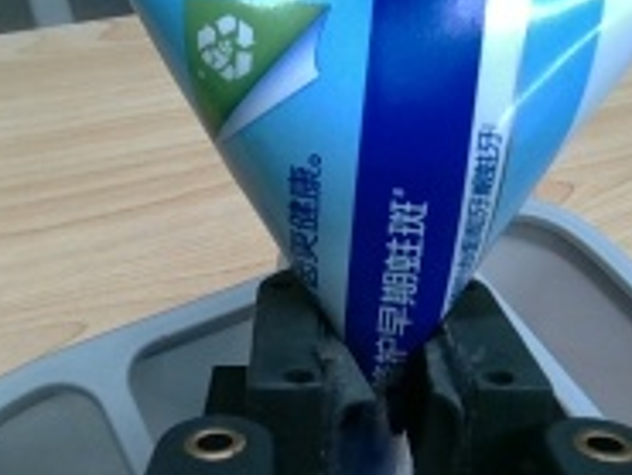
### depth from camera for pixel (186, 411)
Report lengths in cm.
About 14.1 cm

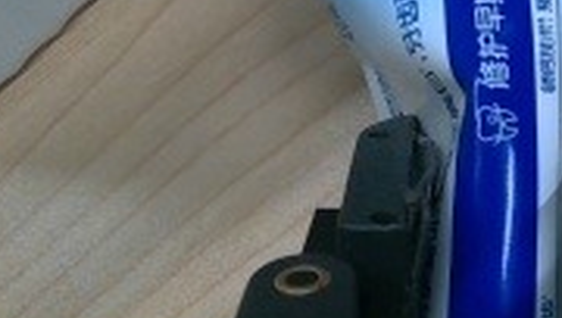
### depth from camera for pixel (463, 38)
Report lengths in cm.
About 8.1 cm

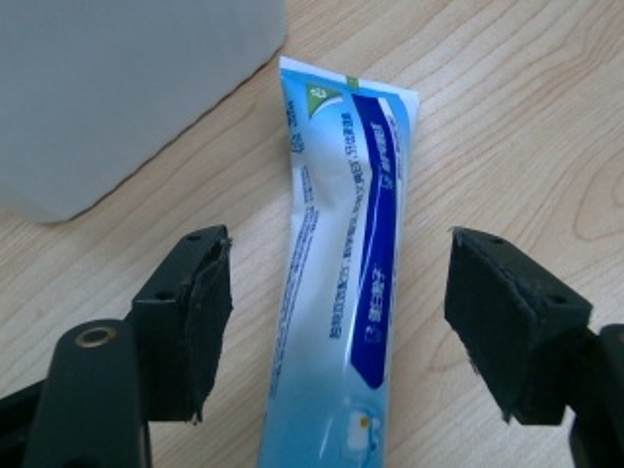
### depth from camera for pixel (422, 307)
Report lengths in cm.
About 15.6 cm

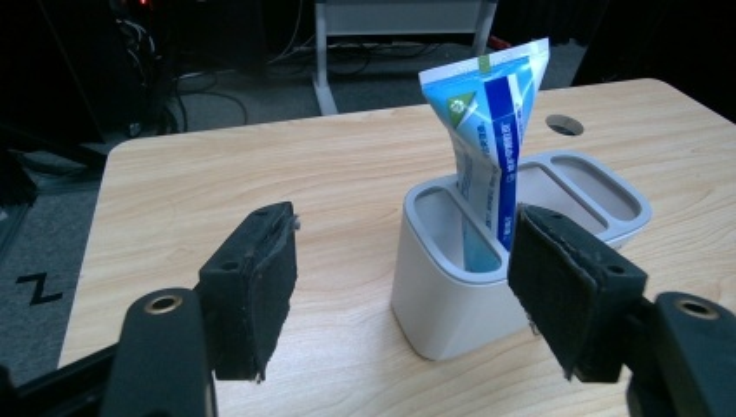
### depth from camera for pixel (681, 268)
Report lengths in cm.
About 34.5 cm

